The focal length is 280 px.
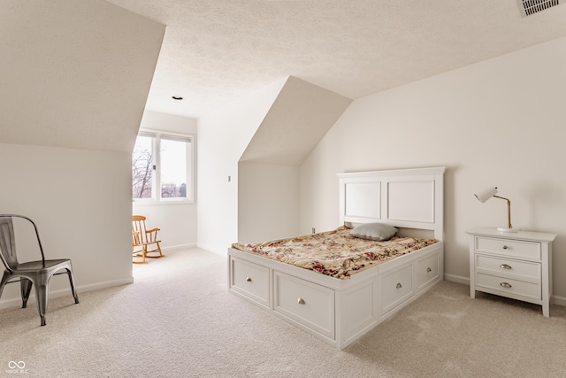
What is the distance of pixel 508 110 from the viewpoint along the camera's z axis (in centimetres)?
296

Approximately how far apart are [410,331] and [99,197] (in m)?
3.43

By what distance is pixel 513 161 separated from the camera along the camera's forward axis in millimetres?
2930

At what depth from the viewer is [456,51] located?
2889mm

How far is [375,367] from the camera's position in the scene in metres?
1.75

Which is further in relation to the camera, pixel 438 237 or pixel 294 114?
pixel 294 114

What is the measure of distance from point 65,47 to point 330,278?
2732 mm

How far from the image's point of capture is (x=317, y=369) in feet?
5.72

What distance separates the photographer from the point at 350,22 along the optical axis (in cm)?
239

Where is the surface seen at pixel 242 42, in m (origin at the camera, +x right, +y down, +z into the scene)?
(-0.38, -1.40, 2.68)

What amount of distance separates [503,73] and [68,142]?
4697 millimetres

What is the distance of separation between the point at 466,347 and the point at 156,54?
344cm

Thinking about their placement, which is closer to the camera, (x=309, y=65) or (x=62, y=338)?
(x=62, y=338)

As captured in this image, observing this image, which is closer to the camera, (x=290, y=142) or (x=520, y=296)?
(x=520, y=296)

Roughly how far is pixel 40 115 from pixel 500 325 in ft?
14.5

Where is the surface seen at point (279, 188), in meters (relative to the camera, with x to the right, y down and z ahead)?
(-0.05, -0.02, 4.88)

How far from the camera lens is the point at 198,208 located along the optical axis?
5.38 metres

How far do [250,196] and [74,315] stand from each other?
103 inches

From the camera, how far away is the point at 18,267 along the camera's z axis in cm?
246

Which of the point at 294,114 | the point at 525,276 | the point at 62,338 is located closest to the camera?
the point at 62,338

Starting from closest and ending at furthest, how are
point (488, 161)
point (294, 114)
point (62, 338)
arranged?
point (62, 338)
point (488, 161)
point (294, 114)

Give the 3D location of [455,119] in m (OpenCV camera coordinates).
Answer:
(2.05, -0.83, 3.31)

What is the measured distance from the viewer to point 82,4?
2021 mm
